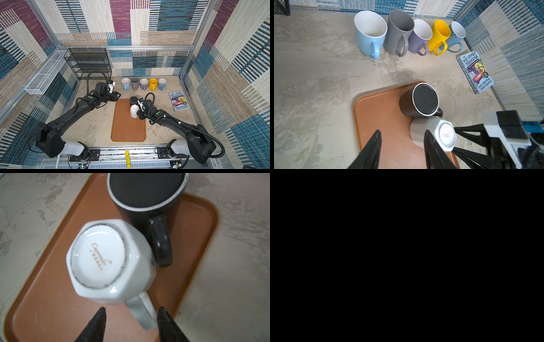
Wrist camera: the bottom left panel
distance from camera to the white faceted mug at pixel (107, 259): 0.08 m
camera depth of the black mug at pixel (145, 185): 0.10 m
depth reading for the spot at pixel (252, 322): 0.14 m
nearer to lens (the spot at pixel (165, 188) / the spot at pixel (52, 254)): The spot at pixel (165, 188)
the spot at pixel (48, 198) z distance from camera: 0.27 m
